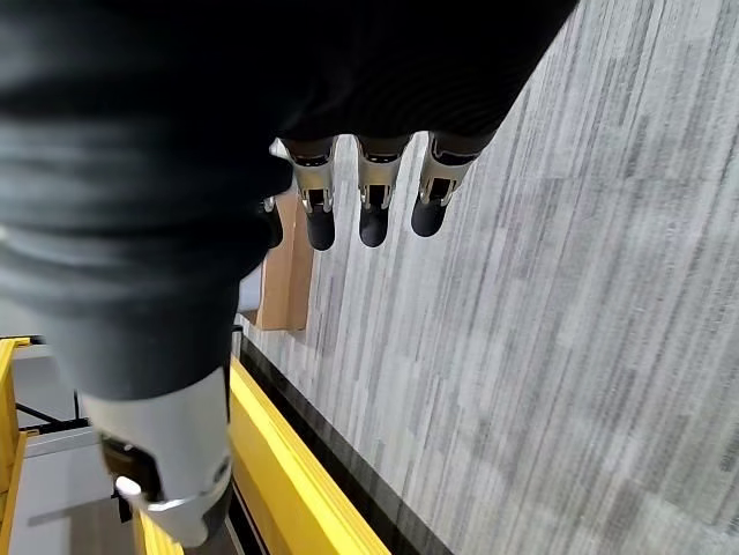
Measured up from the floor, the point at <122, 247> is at 60.8cm.
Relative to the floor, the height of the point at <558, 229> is 0.0cm.
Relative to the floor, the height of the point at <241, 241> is 59.1cm.
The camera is 61.5cm above the floor.
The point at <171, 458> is 60.1cm above the floor.
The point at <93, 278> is 61.2cm above the floor.
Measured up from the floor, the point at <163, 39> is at 60.4cm.
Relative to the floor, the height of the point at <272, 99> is 58.9cm.
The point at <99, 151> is 61.1cm above the floor.
